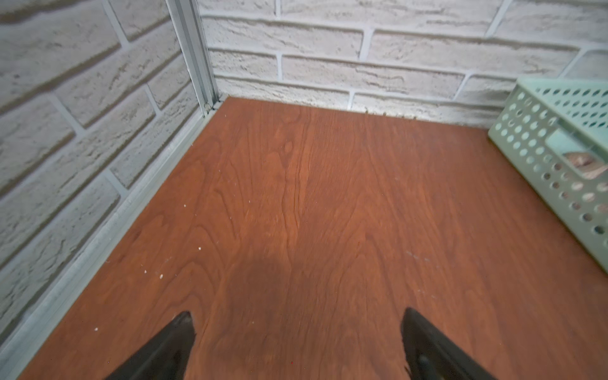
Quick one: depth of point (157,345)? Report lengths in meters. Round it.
0.07 m
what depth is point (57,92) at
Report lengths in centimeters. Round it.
21 cm
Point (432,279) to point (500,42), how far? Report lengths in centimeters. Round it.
35 cm
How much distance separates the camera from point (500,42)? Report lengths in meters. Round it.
0.32 m
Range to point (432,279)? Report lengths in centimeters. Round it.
21 cm
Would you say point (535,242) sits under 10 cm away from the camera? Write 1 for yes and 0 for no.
0
